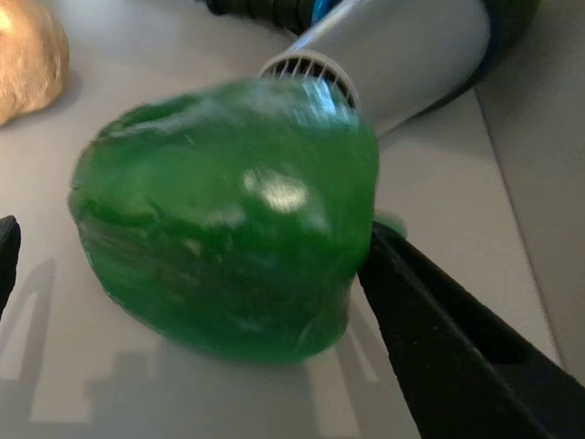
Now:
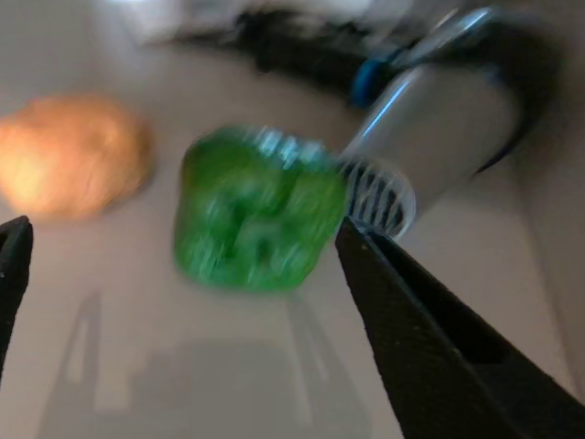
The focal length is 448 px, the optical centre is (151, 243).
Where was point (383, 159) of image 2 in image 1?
[329, 63]
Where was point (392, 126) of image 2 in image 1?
[343, 32]
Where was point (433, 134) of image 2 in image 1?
[389, 43]
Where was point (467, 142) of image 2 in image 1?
[429, 58]
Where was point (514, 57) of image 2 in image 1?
out of view
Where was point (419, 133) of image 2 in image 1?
[374, 40]
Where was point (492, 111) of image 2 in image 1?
[457, 27]
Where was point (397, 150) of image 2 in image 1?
[346, 55]
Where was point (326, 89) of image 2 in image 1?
[282, 32]
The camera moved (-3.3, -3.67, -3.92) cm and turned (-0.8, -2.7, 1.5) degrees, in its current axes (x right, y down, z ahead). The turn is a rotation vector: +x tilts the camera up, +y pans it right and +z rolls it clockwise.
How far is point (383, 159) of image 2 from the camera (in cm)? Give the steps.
Same point in image 1: (329, 63)
Lens distortion: small
With the camera's turn undone = (329, 63) rotated by (0.8, 2.7, -1.5) degrees = (350, 47)
Disparity in y = 47 - 159 = -112 px
Pixels from centre = 47 - 243 = -196 px
Depth = (focal length · move down - pixels from centre · move ahead) / disparity = (448 · (-3.67) - (-196) · (-3.92)) / (-112) = (-1644.16 - 768.32) / (-112) = -2412.48 / (-112) = 21.5 cm
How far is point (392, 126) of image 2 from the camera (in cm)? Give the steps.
Same point in image 1: (343, 32)
Lens distortion: small
With the camera's turn undone = (343, 32) rotated by (0.8, 2.7, -1.5) degrees = (364, 14)
Disparity in y = 14 - 126 = -112 px
Pixels from centre = 14 - 243 = -229 px
Depth = (focal length · move down - pixels from centre · move ahead) / disparity = (448 · (-3.67) - (-229) · (-3.92)) / (-112) = (-1644.16 - 897.68) / (-112) = -2541.84 / (-112) = 22.7 cm
